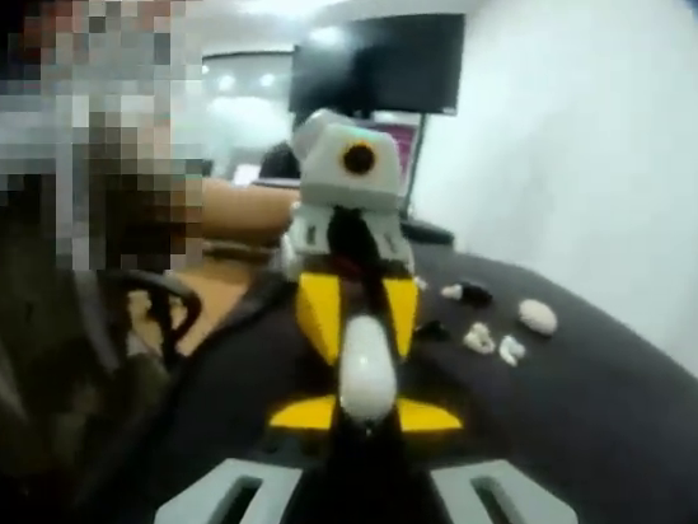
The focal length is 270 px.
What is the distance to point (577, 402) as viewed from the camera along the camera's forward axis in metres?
0.126

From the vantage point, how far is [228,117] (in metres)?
2.257

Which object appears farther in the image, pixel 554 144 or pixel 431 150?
pixel 431 150

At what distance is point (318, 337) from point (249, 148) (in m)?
2.700

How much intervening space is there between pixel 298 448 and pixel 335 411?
26 mm

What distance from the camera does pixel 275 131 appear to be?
2.354m

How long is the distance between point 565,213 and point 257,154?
251.8 cm

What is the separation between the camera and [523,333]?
243mm

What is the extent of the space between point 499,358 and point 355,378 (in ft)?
0.530

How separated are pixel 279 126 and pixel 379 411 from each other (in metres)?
2.738

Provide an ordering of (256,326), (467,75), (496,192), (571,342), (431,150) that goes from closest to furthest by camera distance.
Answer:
(256,326)
(571,342)
(496,192)
(467,75)
(431,150)

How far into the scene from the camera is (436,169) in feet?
6.049

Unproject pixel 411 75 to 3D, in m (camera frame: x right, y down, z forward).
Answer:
(0.171, -0.549, 0.639)

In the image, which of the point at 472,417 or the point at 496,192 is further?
the point at 496,192

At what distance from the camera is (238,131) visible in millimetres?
2311

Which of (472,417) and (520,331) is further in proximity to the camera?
(520,331)

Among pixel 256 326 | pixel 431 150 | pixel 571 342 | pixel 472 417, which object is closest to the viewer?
pixel 472 417

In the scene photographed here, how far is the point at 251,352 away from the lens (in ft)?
0.511

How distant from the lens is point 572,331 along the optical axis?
0.268 meters

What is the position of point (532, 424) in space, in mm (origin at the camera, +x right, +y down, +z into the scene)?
(108, 96, 112)

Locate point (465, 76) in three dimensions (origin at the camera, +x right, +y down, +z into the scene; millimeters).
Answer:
(742, -1243, 1356)

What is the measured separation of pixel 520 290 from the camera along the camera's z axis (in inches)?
17.32

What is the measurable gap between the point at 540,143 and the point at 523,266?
0.460 meters
